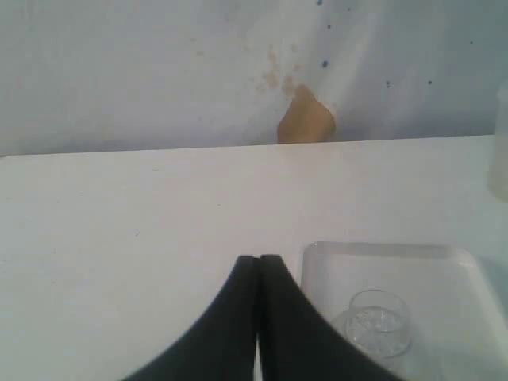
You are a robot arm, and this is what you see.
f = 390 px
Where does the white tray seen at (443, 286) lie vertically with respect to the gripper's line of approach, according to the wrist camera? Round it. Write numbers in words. Sixteen centimetres down.
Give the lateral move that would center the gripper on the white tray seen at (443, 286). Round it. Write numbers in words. Eighteen centimetres right.
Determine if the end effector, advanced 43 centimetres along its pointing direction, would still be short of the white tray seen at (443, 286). No.
